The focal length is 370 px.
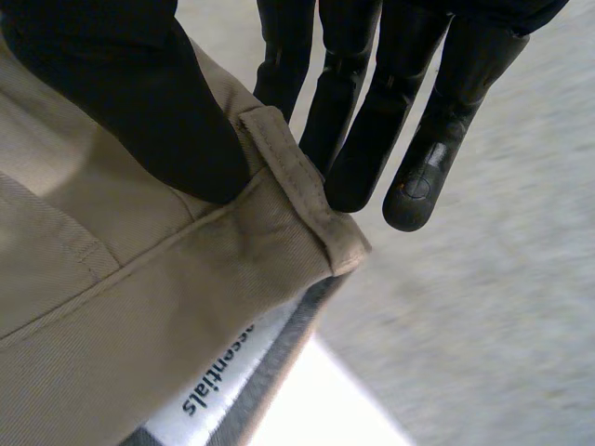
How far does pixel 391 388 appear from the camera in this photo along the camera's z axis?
1.805 ft

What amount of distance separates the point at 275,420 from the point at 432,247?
0.998 feet

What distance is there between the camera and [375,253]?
1.762 feet

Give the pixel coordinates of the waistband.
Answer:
[233, 269]

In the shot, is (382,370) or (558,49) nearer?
(558,49)

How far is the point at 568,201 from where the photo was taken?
18.08 inches

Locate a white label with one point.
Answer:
(218, 381)

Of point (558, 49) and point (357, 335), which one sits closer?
point (558, 49)

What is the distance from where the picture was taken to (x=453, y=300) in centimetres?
51.2

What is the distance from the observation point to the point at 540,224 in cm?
47.1

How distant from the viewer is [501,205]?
482 mm

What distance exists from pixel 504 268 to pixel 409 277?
0.12m

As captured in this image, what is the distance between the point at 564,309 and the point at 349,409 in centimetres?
31.1

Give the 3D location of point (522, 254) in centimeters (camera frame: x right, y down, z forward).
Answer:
(30.2, 4.5, 48.0)

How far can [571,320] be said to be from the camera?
0.47 metres

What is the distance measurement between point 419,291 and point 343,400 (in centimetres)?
18.5

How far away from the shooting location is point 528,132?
46.5 cm

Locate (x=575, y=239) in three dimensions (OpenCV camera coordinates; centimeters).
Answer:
(35.7, 2.5, 46.1)
